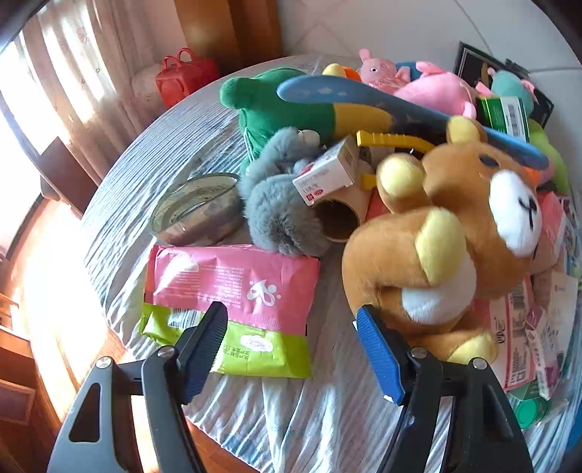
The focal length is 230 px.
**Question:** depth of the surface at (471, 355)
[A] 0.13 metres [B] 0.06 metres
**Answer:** [B] 0.06 metres

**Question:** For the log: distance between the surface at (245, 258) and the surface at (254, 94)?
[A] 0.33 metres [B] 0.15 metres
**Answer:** [B] 0.15 metres

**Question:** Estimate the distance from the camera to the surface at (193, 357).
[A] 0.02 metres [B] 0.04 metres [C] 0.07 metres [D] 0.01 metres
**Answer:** [C] 0.07 metres

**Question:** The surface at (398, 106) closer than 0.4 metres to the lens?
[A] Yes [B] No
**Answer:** [A] Yes

